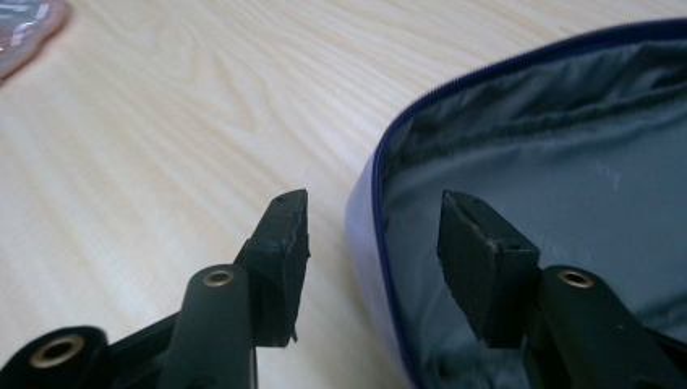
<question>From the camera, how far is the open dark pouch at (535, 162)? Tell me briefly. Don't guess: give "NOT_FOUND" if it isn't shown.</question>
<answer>Roughly 18.6 cm from the viewpoint.</answer>
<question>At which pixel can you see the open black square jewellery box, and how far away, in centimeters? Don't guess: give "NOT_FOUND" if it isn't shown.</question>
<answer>NOT_FOUND</answer>
